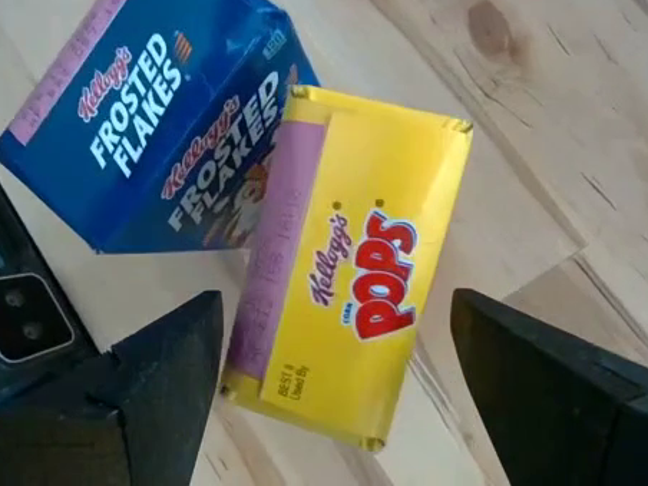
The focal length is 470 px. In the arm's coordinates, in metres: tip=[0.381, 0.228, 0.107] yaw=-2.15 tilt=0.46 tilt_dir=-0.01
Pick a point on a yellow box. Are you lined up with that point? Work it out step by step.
Yellow box: at (341, 263)
Where the gripper would land: (343, 307)
Error right in the picture ≈ 0.002 m
Error up in the picture ≈ 0.011 m
Picture right, in the arm's axes = (cos(yaw), sin(yaw)) = (cos(-2.15), sin(-2.15)) = (-0.547, -0.837)
Picture up, in the arm's axes = (-sin(yaw), cos(yaw)) = (0.837, -0.547)
Move = error right * picture right + error up * picture up = 0.002 * (-0.547, -0.837) + 0.011 * (0.837, -0.547) = (0.008, -0.008) m
Target = tip + move = (0.381, 0.228) + (0.008, -0.008) = (0.389, 0.220) m
Distance to move = sqrt(0.008^2 + (-0.008)^2) = 0.011 m
Lined up (within 0.02 m)? 0.011 < 0.02, so yes
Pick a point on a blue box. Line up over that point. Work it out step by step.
Blue box: at (154, 121)
Where the gripper would land: (343, 307)
Error right in the picture ≈ -0.040 m
Error up in the picture ≈ 0.043 m
Picture right, in the arm's axes = (cos(yaw), sin(yaw)) = (cos(-2.15), sin(-2.15)) = (-0.547, -0.837)
Picture up, in the arm's axes = (-sin(yaw), cos(yaw)) = (0.837, -0.547)
Move = error right * picture right + error up * picture up = -0.040 * (-0.547, -0.837) + 0.043 * (0.837, -0.547) = (0.058, 0.010) m
Target = tip + move = (0.381, 0.228) + (0.058, 0.010) = (0.439, 0.238) m
Distance to move = sqrt(0.058^2 + 0.010^2) = 0.059 m
Lined up before the move (within 0.02 m)? 0.059 >= 0.02, so no
